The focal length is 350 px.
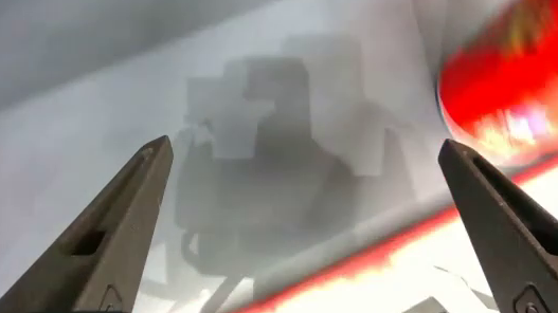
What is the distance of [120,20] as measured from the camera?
0.674 ft

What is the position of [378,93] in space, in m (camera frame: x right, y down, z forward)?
(0.055, -0.035, 0.192)

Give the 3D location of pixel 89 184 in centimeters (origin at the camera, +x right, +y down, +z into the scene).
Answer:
(-9.9, 1.5, 18.1)

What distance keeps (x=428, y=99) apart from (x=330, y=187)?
0.243 feet

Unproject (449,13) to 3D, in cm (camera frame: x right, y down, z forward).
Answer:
(10.1, -8.4, 20.4)

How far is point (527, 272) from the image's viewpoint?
7.9 centimetres

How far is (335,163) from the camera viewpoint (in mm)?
182

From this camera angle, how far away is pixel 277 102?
19.2 cm

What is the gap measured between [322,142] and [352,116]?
0.022m

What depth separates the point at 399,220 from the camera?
0.575 feet

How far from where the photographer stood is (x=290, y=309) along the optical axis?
0.167 m

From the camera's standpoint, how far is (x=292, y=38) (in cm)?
20.1

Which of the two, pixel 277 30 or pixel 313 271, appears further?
pixel 277 30

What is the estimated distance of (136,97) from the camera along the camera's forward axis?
193 mm

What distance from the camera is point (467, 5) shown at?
20.5 centimetres

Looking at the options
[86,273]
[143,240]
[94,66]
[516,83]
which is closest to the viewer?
[86,273]

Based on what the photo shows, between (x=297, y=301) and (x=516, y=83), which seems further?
(x=297, y=301)

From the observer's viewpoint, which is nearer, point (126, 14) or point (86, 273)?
point (86, 273)

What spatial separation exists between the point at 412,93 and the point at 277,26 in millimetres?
86

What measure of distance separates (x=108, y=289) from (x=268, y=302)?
10.4cm

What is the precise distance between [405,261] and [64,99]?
8.02 inches

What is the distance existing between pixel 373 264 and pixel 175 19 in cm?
17.7

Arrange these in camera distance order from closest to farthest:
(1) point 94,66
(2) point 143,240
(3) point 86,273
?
(3) point 86,273 < (2) point 143,240 < (1) point 94,66
